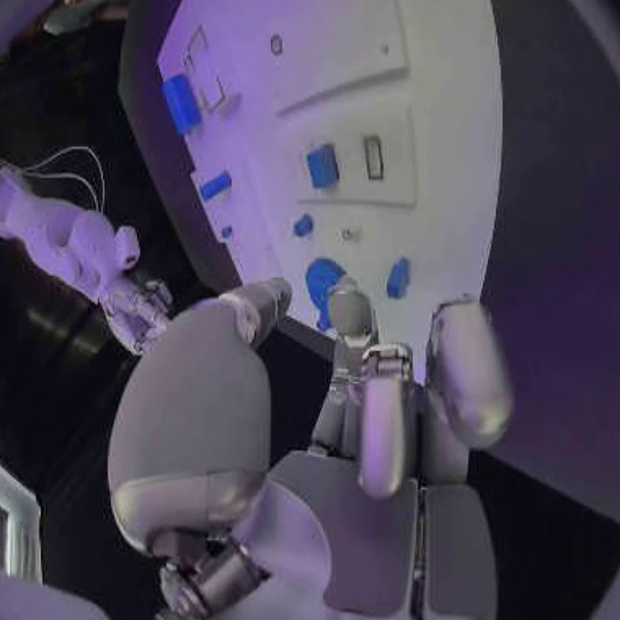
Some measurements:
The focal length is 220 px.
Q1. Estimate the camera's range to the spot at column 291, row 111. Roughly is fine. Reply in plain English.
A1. About 16 cm.

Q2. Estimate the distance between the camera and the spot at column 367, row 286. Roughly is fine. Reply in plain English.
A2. 22 cm from the camera.

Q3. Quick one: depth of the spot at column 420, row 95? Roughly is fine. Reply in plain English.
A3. Close to 10 cm.

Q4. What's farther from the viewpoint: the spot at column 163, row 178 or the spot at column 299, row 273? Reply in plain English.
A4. I'd go with the spot at column 163, row 178.

